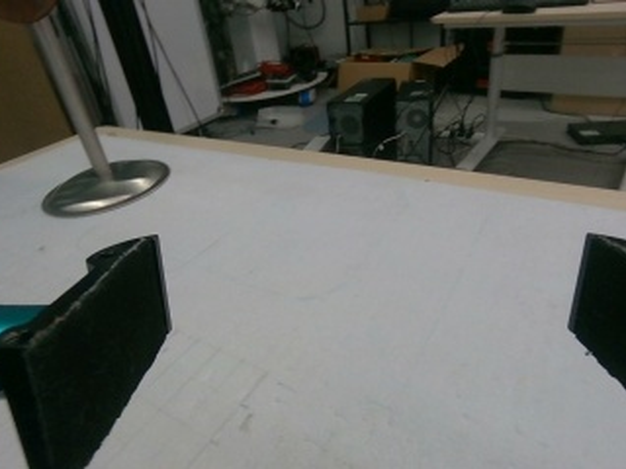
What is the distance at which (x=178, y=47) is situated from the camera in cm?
242.5

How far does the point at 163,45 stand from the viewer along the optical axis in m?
2.349

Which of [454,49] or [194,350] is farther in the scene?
[454,49]

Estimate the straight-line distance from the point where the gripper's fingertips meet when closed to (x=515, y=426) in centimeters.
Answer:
15.2

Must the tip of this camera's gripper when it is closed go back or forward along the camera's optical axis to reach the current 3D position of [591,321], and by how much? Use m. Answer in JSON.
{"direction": "back", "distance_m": 0.027}

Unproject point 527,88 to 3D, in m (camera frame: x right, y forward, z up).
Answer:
(0.887, 1.731, 0.604)

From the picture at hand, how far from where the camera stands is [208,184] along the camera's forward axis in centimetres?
48.7

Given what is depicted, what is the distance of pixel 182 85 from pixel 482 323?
8.445 feet

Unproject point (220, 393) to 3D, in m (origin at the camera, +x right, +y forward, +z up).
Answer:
(-0.053, 0.243, -0.091)

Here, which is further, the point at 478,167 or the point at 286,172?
the point at 478,167

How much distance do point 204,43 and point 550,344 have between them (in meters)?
2.729

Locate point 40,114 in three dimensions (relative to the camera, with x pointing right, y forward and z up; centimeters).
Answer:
(-115.3, 181.1, 50.9)

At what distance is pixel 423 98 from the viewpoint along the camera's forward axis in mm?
1677

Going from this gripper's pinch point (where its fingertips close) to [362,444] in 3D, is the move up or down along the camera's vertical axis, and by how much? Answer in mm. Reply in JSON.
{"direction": "down", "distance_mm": 96}

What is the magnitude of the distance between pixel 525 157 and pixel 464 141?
0.295 meters

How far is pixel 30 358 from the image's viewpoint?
5.4 cm

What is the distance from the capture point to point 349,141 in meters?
1.789

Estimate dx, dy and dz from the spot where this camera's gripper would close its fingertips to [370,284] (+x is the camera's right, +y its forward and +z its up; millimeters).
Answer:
(30, 193, -29)

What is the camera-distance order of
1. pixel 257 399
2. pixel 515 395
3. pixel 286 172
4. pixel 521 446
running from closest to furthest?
pixel 521 446 → pixel 515 395 → pixel 257 399 → pixel 286 172

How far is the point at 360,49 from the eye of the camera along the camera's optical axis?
331.7 cm

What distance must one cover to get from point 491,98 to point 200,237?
5.858 ft

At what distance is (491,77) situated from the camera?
178.6 cm

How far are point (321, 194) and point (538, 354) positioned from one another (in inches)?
9.99

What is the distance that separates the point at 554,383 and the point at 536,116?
242.5 cm

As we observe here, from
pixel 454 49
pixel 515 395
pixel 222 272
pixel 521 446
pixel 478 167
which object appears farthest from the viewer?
pixel 454 49

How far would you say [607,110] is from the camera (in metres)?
2.101

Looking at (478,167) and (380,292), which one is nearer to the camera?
(380,292)
